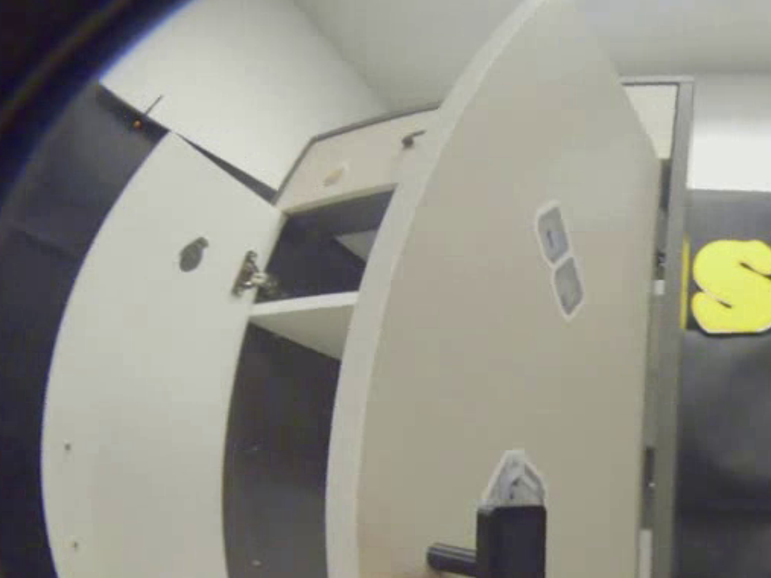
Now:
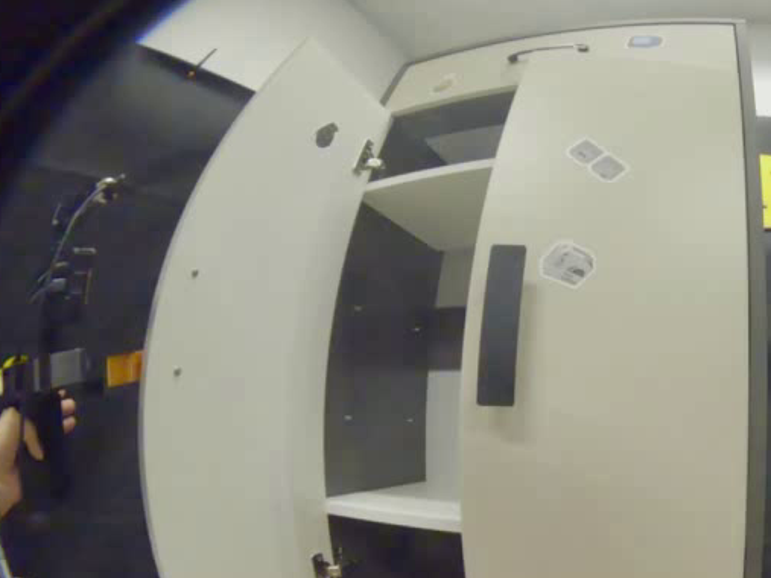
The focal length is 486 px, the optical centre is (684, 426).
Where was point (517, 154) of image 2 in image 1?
[372, 297]
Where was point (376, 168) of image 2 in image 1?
[262, 285]
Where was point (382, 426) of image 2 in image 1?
[291, 560]
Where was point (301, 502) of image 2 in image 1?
out of view
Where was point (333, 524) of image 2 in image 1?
out of view
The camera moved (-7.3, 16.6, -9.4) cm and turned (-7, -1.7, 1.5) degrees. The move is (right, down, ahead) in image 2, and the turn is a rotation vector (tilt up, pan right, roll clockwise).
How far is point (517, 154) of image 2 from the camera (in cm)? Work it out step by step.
Same point in image 1: (372, 297)
Lens distortion: too large to triangulate
Depth by eye ≈ 40.3 cm
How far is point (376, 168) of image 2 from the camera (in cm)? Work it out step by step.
Same point in image 1: (262, 285)
Lens distortion: too large to triangulate
Depth by eye ≈ 46.8 cm
